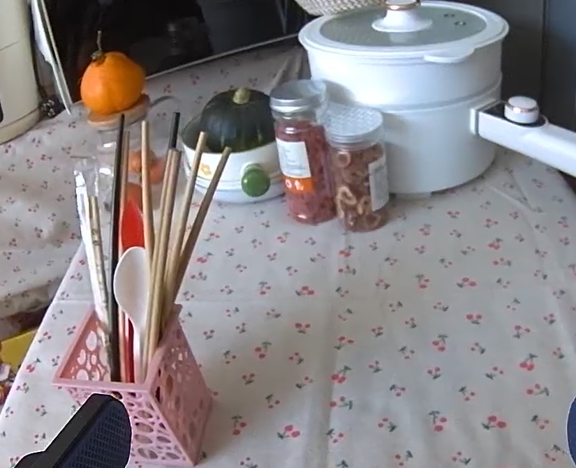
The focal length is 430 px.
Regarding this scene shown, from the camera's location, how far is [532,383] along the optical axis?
1.173 ft

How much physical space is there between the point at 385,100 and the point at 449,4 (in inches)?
8.68

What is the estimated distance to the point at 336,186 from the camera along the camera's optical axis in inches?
21.09

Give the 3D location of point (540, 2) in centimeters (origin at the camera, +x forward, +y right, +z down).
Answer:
(62.5, 35.4, -33.8)

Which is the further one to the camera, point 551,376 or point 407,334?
point 407,334

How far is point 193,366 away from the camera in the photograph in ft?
1.233

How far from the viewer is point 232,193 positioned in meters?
0.605

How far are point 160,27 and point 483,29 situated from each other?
44.3 centimetres

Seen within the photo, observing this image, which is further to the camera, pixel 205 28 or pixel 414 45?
pixel 205 28

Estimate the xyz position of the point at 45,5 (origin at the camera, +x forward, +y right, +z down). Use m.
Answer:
(0.593, -0.335, -0.303)

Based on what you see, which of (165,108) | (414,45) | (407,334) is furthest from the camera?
(165,108)

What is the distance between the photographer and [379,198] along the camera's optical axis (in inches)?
20.99

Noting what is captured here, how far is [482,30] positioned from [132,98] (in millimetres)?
414

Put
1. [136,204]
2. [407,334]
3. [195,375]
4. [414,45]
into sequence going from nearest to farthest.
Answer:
[136,204], [195,375], [407,334], [414,45]

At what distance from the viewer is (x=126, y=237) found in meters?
0.347

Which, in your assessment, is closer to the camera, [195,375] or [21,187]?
[195,375]

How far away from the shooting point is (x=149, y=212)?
31.4 centimetres

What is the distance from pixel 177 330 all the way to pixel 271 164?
0.903ft

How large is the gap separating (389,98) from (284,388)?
29.7 cm

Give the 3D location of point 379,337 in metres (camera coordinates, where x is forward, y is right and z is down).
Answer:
(0.432, 0.077, 0.089)

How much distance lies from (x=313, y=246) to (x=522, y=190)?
0.257 meters

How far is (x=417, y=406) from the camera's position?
368mm

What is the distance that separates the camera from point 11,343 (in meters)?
0.768
